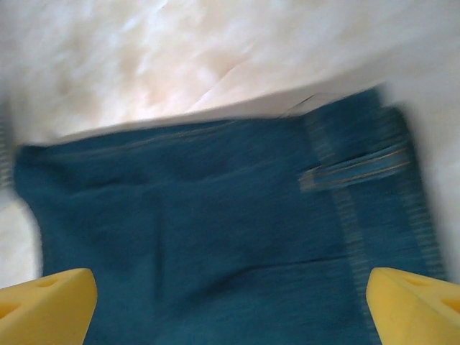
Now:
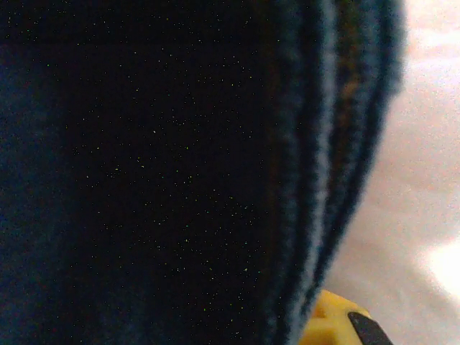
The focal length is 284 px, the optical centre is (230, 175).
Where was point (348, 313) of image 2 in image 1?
on the gripper
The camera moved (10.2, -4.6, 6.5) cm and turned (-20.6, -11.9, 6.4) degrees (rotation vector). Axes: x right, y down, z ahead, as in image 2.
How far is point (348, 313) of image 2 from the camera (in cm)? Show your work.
In image 1: it moves with the camera, so can't triangulate
Depth by eye ~ 6.3 cm
